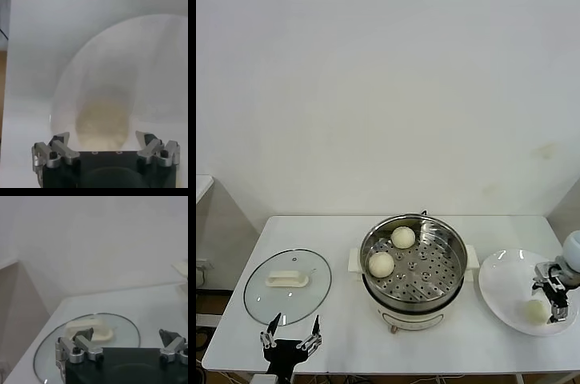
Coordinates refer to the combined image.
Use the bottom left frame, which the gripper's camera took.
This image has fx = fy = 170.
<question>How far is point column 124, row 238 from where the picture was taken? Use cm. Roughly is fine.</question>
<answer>Close to 66 cm.</answer>
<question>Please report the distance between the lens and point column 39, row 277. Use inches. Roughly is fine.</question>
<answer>32 in, roughly.</answer>
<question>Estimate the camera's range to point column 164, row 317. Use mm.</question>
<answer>It's roughly 501 mm from the lens.</answer>
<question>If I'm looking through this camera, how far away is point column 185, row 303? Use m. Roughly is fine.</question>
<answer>I'd say 0.32 m.</answer>
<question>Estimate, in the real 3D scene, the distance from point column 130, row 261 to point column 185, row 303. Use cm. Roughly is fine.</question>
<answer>Looks like 41 cm.</answer>
